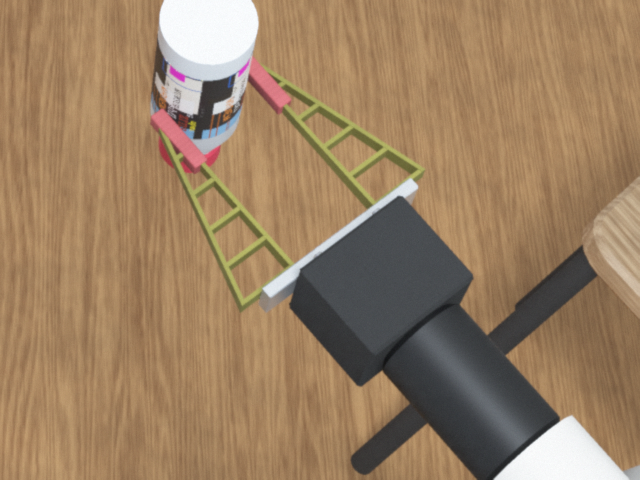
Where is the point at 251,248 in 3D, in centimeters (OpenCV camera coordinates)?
(-3.0, 0.4, 92.3)

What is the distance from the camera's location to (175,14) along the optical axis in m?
0.90

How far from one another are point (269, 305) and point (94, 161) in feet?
4.75

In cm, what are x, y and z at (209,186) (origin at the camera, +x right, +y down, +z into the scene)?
(-4.9, -2.4, 93.6)

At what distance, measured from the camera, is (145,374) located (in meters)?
2.22

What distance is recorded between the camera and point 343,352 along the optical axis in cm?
92.0

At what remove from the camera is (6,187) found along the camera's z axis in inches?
88.84

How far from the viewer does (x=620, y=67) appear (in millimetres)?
2976

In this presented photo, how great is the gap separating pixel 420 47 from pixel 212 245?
186.5 centimetres

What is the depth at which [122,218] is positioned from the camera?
2320 millimetres

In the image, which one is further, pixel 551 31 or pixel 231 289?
pixel 551 31

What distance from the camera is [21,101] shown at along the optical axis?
2.34m

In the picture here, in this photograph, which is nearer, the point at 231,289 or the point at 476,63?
the point at 231,289

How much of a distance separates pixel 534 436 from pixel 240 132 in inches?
64.25

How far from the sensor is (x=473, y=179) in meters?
2.67

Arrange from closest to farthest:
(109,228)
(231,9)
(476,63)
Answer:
1. (231,9)
2. (109,228)
3. (476,63)

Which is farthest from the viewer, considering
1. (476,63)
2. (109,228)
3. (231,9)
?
(476,63)

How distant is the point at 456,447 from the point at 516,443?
0.03 m

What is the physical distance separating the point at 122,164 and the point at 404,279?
1484 millimetres

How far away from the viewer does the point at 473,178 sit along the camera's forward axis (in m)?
2.67

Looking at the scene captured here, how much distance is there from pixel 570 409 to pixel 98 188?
0.64 meters

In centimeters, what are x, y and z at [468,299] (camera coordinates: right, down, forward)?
(18.0, 7.2, 254.4)

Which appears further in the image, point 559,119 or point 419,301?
point 559,119
